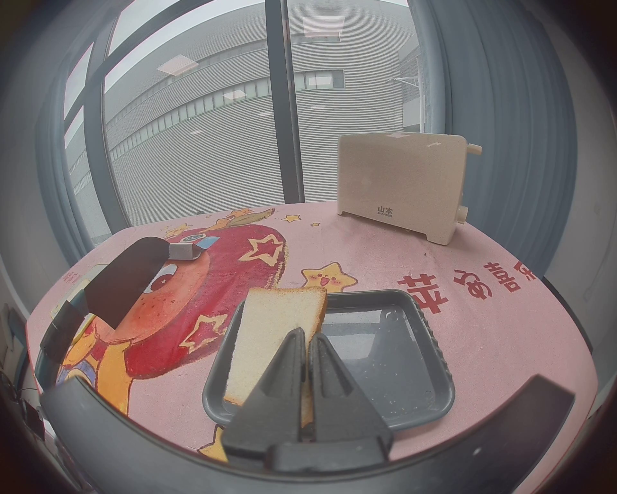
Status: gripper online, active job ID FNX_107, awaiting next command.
[request] Ranking the surface at x=348, y=173 and the grey tray near x=391, y=361 by distance from the camera, which comes out farther? Answer in a sentence.
[reply] Between the surface at x=348, y=173 and the grey tray near x=391, y=361, the object deeper in the scene is the surface at x=348, y=173.
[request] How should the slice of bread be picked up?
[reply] Grip it gently by its sides so the soft bread isn't squashed or torn.
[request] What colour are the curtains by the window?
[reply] Greyish blue
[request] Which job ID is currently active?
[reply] The active job ID is FNX_107.
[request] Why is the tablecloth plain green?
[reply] It's actually pink with cartoon pictures.
[request] Camera-to-surface at x=357, y=361 range? Answer in a sentence.
[reply] Seen from the camera, the surface at x=357, y=361 lies at a depth of 10.2 cm.
[request] is the surface at x=264, y=227 further away than 10 cm from cam
Yes or no?
[reply] Yes.
